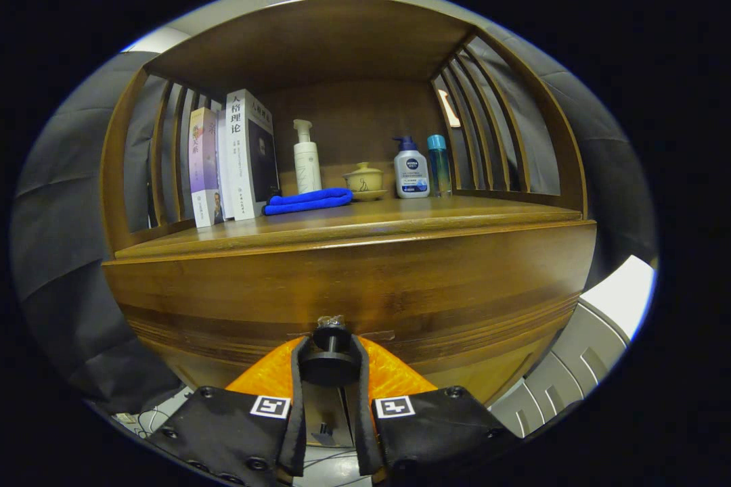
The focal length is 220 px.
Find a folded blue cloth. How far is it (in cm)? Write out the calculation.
Location: (308, 201)
Opposite edges: (264, 206), (352, 195)
Size in pixels = sqrt((352 - 264)^2 + (206 - 195)^2) = 89 px
Real size ≈ 14.0 cm
Depth = focal length * real size / size in pixels = 220 * 14.0 / 89 = 34.6 cm
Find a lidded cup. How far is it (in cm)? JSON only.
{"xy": [364, 179], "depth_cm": 38.1}
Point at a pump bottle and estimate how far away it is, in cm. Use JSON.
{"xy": [306, 159], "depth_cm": 36.6}
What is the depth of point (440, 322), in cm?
14.6
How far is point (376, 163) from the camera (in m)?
0.46
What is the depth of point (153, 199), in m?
0.26
